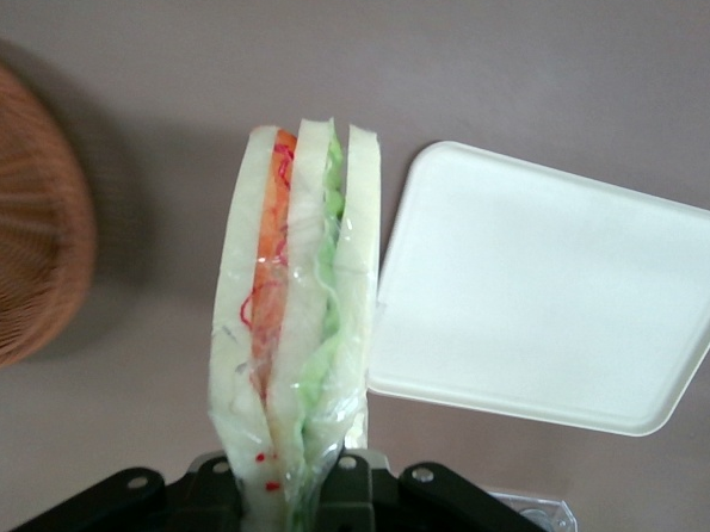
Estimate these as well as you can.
What's the z-distance of the sandwich located at (295, 328) from the camera?
Answer:
11.7cm.
which one is more distant the spot at pixel (440, 45) or the tray located at (559, 288)
Answer:
The tray located at (559, 288).
The basket located at (23, 220) or the spot at pixel (7, 371): which one is nearer the camera?
Answer:
The basket located at (23, 220).
Straight-line distance, the sandwich located at (295, 328) to the tray located at (559, 288)?
Answer:
41.6cm.
what depth is the spot at pixel (526, 286) at
Answer:
46.6cm.
